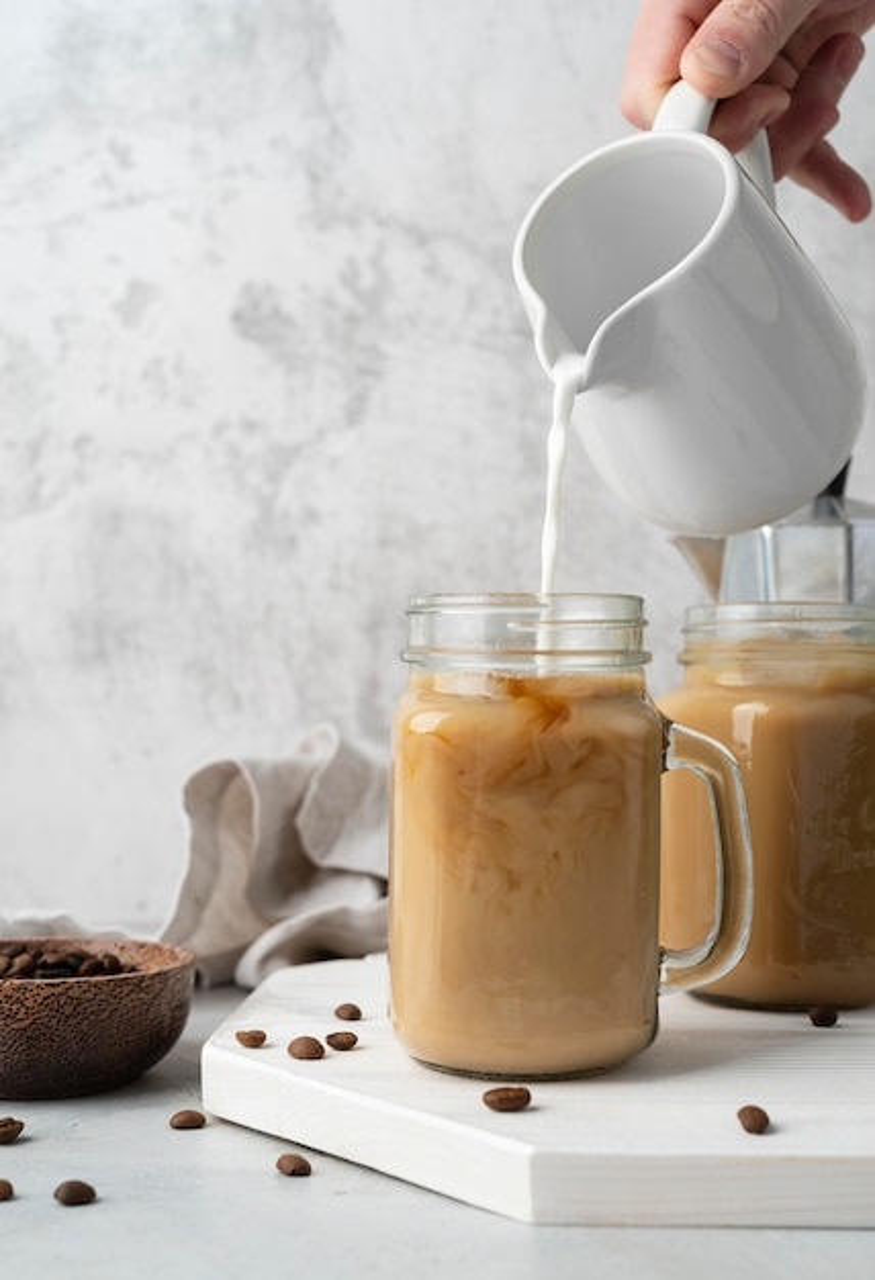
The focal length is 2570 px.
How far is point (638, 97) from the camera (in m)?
0.768
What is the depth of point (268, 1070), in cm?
66.9
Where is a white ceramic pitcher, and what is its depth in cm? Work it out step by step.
Position in the image: (689, 328)
Endpoints: (612, 148), (771, 520)
Size in pixels = √((771 − 612)² + (520 − 148)²) = 405 px
Real size ≈ 10.9 cm
Depth = focal length × real size ÷ size in pixels = 2570 × 10.9 ÷ 405 = 69.2 cm
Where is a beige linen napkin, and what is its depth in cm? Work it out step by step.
Position in the image: (283, 861)
Endpoints: (209, 982), (352, 747)
Size in pixels = √((352 − 209)² + (982 − 747)²) = 275 px
Real size ≈ 9.6 cm
Depth = focal length × real size ÷ size in pixels = 2570 × 9.6 ÷ 275 = 89.7 cm
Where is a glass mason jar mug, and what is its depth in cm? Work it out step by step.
Position in the image: (540, 837)
Endpoints: (532, 596), (548, 1074)
Size in pixels = √((548 − 532)² + (1074 − 596)²) = 478 px
Real size ≈ 12.3 cm
Depth = focal length × real size ÷ size in pixels = 2570 × 12.3 ÷ 478 = 66.1 cm
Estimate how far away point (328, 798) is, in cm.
91.1
